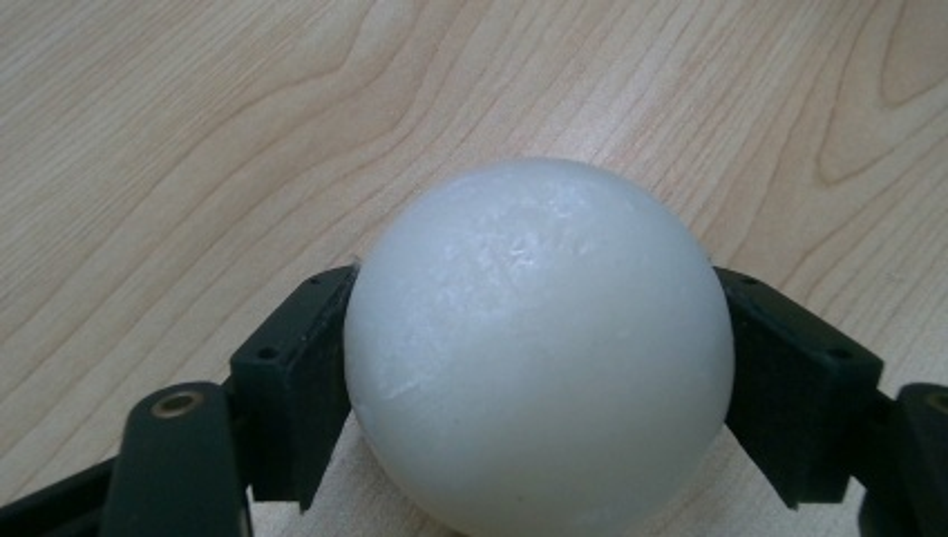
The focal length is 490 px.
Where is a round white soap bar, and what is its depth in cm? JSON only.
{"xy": [542, 347], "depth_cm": 6.6}
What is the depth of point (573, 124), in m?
0.124
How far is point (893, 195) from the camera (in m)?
0.115
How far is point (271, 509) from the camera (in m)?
0.090
